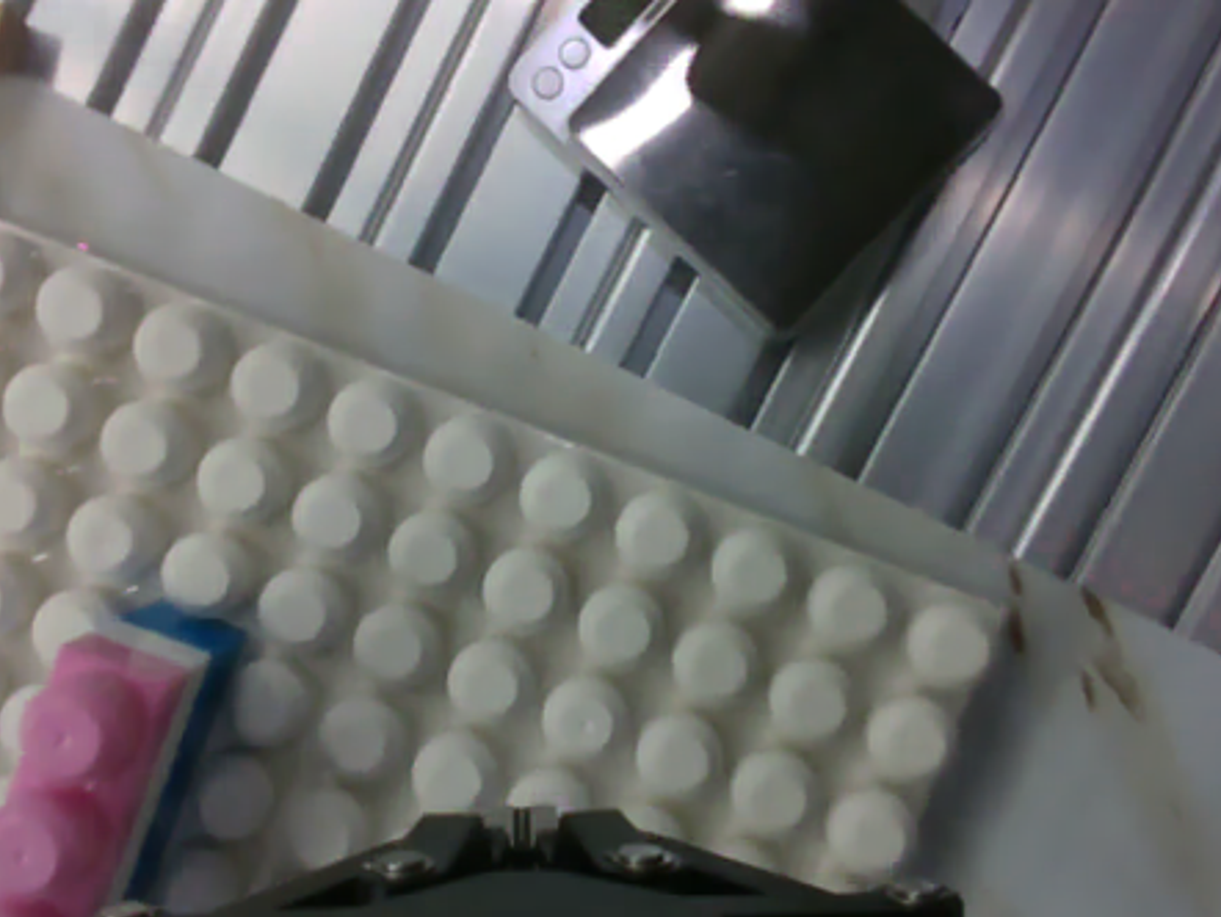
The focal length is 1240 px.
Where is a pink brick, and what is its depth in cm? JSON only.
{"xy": [103, 708], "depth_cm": 32.2}
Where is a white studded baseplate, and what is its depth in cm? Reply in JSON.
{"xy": [556, 636], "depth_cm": 38.6}
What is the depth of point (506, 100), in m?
0.415
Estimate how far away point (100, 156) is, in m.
0.417
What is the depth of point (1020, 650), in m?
0.417
